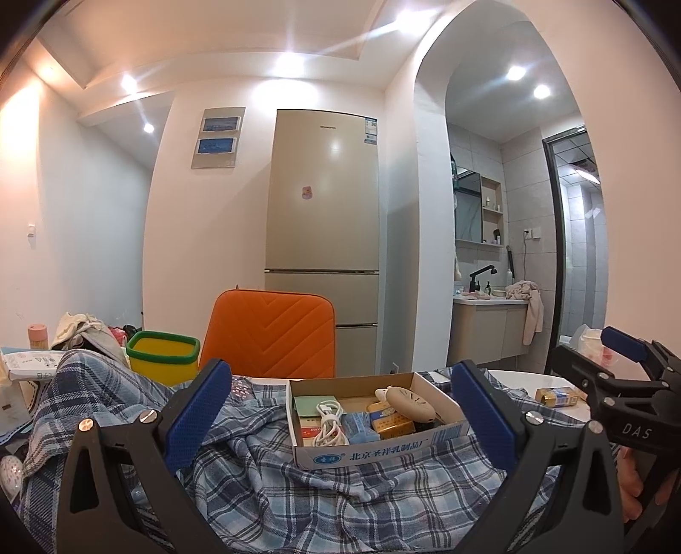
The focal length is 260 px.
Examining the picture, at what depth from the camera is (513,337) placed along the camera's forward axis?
150.7cm

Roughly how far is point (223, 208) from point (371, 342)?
3.963 ft

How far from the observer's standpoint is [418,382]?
0.45 meters

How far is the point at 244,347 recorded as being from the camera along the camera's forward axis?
61.6 cm

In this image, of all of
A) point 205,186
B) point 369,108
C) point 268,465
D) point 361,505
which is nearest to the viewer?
point 361,505

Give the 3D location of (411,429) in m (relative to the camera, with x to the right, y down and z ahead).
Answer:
(0.096, 0.193, 0.302)

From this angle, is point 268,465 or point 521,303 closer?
point 268,465

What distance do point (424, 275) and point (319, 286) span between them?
57.6 centimetres

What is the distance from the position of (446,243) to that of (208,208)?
146.6cm

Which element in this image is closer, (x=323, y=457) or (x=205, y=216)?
(x=323, y=457)

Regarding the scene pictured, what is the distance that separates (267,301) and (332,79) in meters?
1.85

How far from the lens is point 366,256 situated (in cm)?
119.2

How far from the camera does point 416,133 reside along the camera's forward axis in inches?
51.05

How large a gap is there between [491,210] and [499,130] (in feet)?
2.64

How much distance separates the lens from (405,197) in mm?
1470

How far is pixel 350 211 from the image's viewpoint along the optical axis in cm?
116.5

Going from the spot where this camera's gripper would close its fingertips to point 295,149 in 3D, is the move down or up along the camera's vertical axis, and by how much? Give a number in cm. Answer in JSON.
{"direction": "up", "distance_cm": 66.2}

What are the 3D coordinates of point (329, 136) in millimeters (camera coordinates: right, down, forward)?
(-47, -718, 1124)

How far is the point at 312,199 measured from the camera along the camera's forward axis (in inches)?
44.32

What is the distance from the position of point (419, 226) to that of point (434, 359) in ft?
2.45

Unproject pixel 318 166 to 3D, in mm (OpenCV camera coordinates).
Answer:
(-96, -543, 1122)

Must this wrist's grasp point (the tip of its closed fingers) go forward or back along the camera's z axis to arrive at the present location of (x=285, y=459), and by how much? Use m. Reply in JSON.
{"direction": "forward", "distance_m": 0.115}

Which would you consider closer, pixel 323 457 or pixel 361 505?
pixel 361 505

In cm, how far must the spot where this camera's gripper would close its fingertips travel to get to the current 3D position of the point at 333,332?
46.6

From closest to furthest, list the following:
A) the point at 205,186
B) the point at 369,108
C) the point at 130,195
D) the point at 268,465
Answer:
the point at 268,465
the point at 205,186
the point at 369,108
the point at 130,195

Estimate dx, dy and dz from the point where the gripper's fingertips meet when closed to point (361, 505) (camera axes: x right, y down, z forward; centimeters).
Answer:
(2.2, 18.0, 5.6)

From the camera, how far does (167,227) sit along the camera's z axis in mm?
1428
